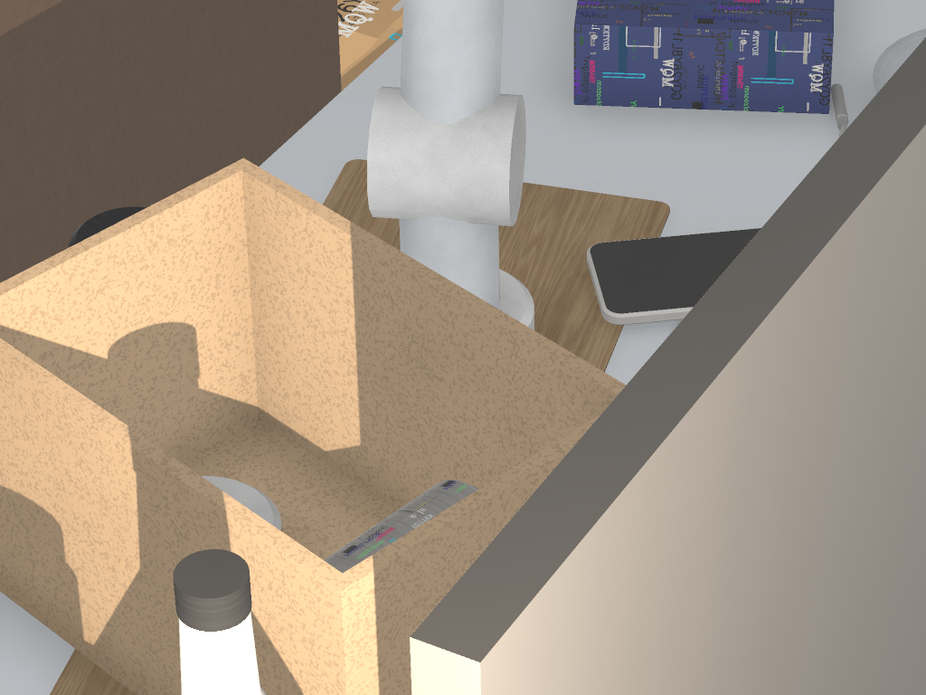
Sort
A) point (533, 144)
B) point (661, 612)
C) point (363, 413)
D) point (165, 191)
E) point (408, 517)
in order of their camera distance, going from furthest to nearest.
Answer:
point (165, 191)
point (533, 144)
point (363, 413)
point (408, 517)
point (661, 612)

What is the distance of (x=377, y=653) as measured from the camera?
1.541m

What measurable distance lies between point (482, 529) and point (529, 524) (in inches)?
27.47

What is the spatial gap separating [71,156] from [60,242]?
7.0 centimetres

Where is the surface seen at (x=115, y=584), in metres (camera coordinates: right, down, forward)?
(-0.173, 0.117, 1.663)

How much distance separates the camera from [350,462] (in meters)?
1.823

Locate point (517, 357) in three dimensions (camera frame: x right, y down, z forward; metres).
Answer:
(0.027, 0.005, 1.662)

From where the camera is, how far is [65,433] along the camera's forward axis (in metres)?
1.633

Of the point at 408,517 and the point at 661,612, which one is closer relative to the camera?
the point at 661,612

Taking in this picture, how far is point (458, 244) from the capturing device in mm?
1852

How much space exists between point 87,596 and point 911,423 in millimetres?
700

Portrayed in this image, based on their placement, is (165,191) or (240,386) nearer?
(240,386)

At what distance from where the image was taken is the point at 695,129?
2.117 metres

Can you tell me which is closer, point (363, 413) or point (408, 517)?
point (408, 517)

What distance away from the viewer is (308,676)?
1557 millimetres

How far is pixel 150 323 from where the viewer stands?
5.833 feet

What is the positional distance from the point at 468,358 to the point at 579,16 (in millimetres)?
478

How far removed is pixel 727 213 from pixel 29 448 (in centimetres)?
54.7

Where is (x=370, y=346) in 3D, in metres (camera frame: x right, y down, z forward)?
(-0.049, -0.001, 1.758)

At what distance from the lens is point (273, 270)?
5.895 feet

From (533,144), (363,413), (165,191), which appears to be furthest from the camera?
(165,191)

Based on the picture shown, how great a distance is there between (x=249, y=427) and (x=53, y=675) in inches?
8.59

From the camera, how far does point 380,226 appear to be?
2033 mm
